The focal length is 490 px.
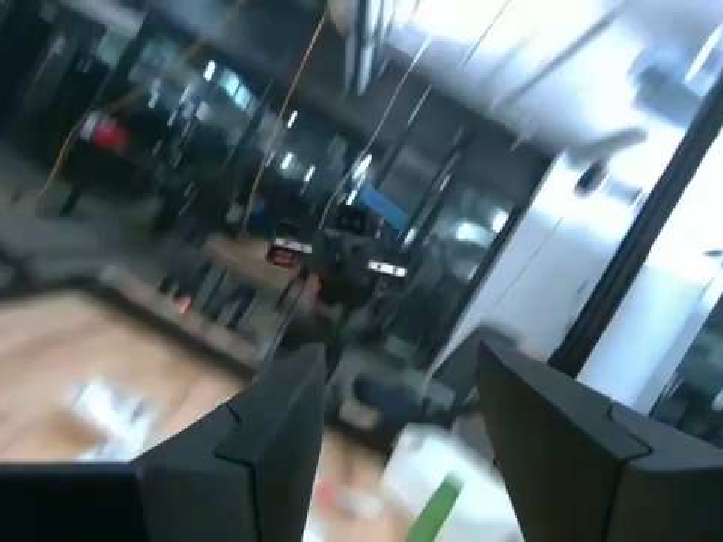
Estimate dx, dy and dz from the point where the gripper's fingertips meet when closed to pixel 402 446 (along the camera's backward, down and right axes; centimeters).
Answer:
(-57.1, 22.6, 4.7)

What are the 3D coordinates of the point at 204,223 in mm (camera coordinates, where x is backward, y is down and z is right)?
(-4022, -389, -1295)

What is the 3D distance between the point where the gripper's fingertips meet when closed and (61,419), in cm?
45.6

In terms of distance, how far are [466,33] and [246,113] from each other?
1818 millimetres

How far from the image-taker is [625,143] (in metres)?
3.753

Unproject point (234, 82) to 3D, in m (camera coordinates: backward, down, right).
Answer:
(-3.954, -1.528, -1.029)

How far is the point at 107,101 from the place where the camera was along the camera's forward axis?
3.919 meters

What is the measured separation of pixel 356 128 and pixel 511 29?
4.452ft

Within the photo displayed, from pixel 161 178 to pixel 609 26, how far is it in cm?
340.0

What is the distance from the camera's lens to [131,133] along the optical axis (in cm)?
394.8

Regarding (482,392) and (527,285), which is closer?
(482,392)

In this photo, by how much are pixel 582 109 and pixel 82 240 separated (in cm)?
398.7

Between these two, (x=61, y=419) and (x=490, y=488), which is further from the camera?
(x=490, y=488)

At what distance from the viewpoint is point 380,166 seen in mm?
4038

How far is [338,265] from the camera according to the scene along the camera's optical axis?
23.89 inches

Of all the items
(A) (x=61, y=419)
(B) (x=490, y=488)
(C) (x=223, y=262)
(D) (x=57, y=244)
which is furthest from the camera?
(D) (x=57, y=244)

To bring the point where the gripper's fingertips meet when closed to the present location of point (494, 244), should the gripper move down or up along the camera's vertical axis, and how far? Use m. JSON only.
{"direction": "up", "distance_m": 0.240}

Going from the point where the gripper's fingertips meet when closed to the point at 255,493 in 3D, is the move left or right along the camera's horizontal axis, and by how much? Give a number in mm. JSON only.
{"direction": "left", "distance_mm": 23}

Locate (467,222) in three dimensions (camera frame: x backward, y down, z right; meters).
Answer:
(-4.086, -0.408, 0.887)

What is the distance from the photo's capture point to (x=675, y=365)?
3.599 meters

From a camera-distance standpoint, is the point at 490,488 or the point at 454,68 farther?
the point at 454,68

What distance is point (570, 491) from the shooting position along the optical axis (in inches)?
2.69

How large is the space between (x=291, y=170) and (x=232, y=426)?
4.095 m

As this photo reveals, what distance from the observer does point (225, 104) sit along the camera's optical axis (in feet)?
13.022

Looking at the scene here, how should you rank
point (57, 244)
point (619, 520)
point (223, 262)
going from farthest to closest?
point (57, 244) > point (223, 262) > point (619, 520)

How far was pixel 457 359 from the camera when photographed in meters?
2.503

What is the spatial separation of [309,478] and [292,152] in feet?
13.450
